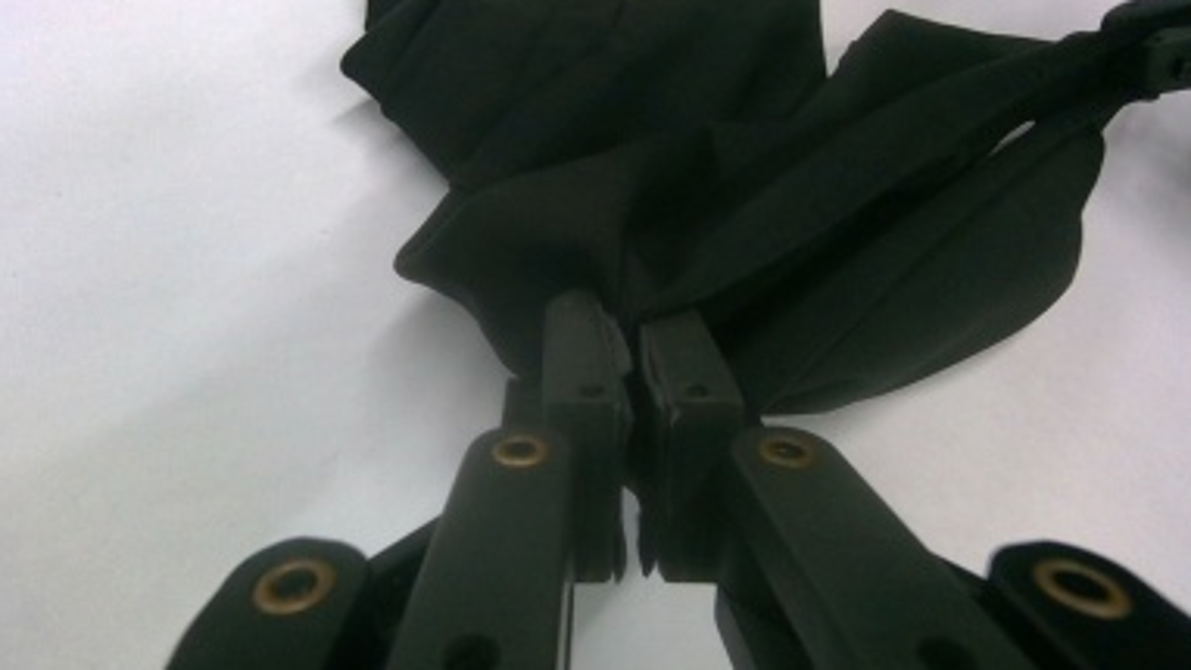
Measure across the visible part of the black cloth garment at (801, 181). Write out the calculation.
True span ~ 20.2 cm
Endpoints: (385, 113), (1081, 228)
Apparent span = sqrt((1081 - 385)**2 + (228 - 113)**2) = 705 px
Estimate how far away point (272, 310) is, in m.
0.15
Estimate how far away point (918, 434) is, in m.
0.19
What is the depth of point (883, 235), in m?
0.16
